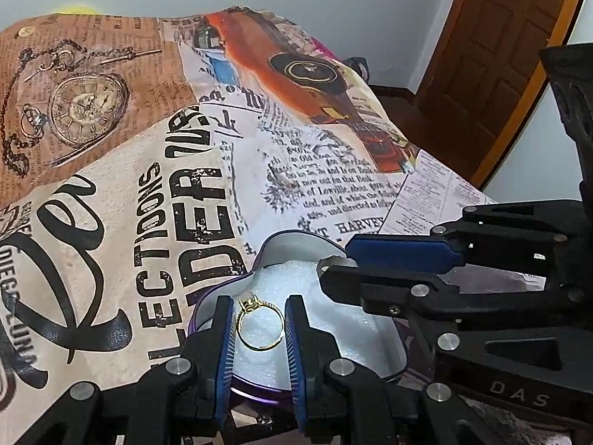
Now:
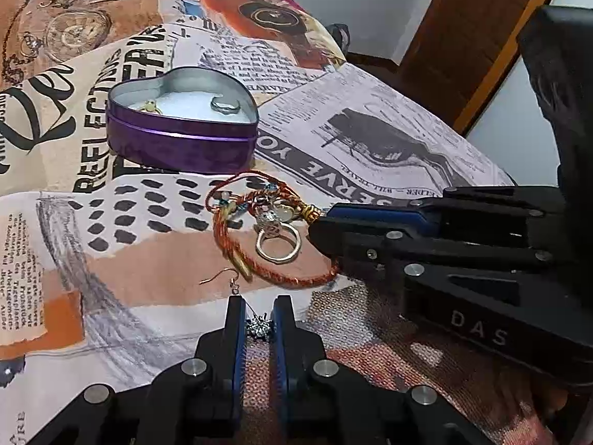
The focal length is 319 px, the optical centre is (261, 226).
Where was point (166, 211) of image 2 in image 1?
out of view
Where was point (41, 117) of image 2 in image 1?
[69, 287]
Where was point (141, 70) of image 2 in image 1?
[197, 209]
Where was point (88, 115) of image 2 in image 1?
[142, 304]
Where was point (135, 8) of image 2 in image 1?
[156, 72]
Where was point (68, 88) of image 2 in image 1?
[95, 225]
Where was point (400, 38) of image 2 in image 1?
[416, 66]
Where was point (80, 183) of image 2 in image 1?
hidden
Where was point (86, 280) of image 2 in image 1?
out of view
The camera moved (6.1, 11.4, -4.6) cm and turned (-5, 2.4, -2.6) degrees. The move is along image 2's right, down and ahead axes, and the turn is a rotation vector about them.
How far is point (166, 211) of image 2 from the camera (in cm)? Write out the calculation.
Match in image 1: out of view, so can't triangulate
Depth ≈ 15.7 cm
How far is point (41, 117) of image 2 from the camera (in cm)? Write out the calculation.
Match in image 1: (69, 287)
Lens distortion: too large to triangulate
Depth ≈ 22.0 cm
